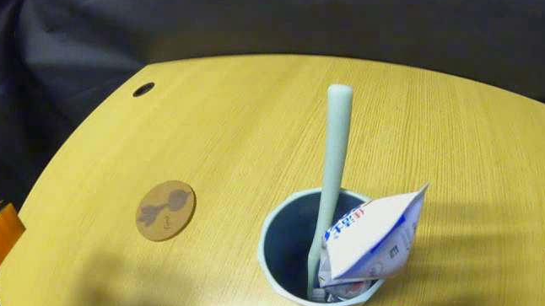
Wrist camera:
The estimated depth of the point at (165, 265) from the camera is 258 mm.
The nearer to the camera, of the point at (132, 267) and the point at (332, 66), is the point at (132, 267).
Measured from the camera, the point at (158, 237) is 281 mm away.
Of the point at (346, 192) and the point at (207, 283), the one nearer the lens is the point at (346, 192).
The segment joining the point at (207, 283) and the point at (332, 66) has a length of 457 mm.
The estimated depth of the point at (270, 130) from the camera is 377 mm.
